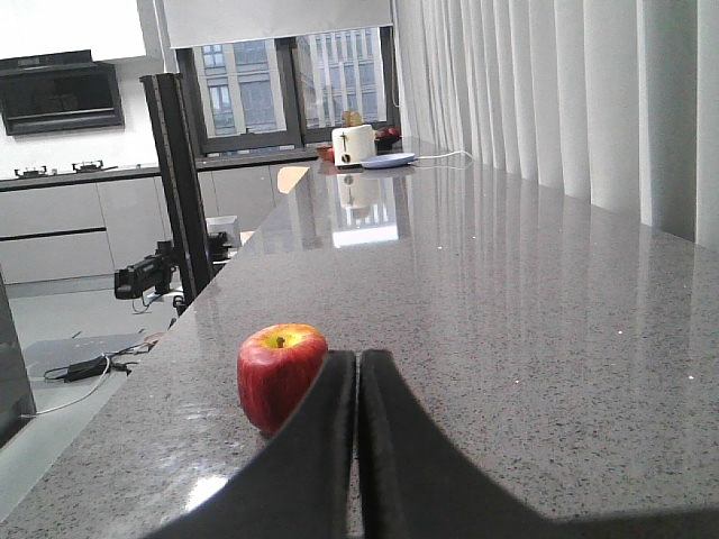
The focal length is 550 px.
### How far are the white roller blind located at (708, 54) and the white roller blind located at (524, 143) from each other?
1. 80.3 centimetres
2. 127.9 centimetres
1.

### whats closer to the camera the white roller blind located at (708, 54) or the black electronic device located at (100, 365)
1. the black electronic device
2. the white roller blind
2.

